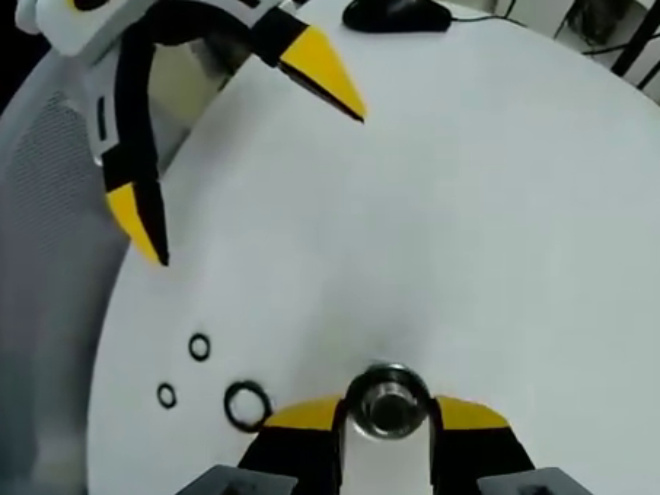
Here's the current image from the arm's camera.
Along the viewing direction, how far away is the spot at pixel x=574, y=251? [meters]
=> 0.168 metres
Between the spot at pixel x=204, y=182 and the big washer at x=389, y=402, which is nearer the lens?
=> the big washer at x=389, y=402
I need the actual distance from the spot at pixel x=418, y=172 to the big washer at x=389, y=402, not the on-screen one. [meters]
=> 0.148 metres
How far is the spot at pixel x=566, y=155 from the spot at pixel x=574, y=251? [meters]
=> 0.085 metres
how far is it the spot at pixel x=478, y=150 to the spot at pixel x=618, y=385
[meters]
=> 0.209 metres
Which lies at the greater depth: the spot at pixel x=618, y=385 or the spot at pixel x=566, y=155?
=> the spot at pixel x=566, y=155
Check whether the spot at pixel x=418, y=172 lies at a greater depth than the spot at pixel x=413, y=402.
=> yes
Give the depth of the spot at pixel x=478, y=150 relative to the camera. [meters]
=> 0.200 metres
